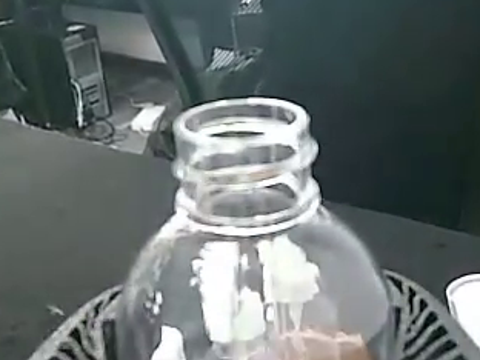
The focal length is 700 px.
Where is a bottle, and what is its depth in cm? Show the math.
Pixel: (274, 294)
Edge pixels: (117, 323), (393, 323)
Size in pixels = 393 - 117 = 276 px
Actual size ≈ 4.5 cm
Distance from the camera = focal length · actual size / size in pixels = 700 · 4.5 / 276 = 11.4 cm
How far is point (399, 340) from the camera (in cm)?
11.1
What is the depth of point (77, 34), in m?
2.286
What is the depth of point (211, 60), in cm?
77.9
